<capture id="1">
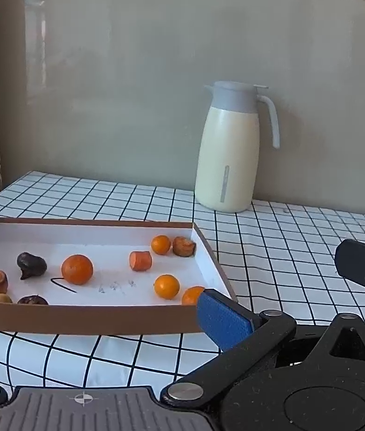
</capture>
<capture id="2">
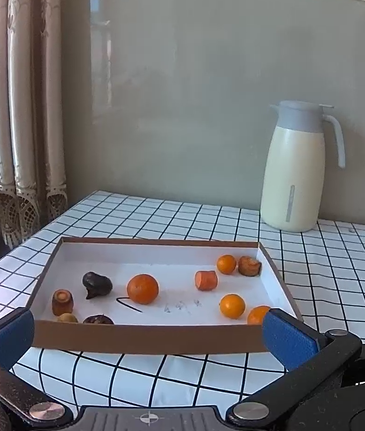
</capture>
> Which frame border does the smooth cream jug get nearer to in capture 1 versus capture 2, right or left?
left
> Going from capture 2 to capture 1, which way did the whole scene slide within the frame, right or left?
left
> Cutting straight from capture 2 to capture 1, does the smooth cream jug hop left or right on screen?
left
